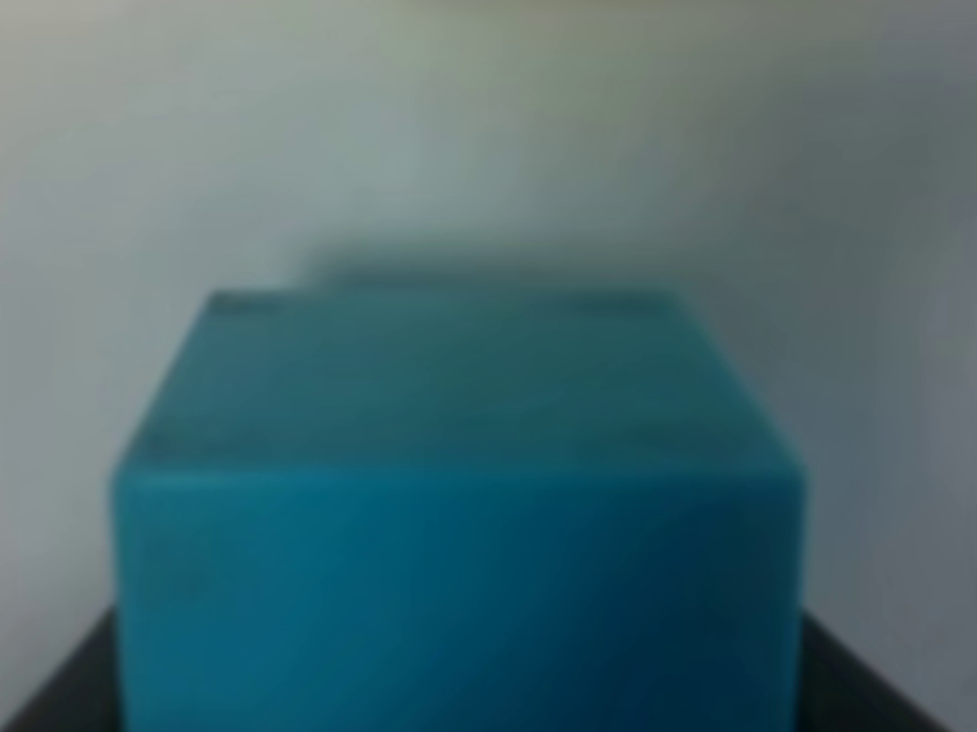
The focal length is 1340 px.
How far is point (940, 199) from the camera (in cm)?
13.3
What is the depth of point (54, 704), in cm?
10.6
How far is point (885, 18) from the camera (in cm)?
12.8
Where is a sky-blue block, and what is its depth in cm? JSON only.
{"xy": [459, 545], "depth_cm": 9.0}
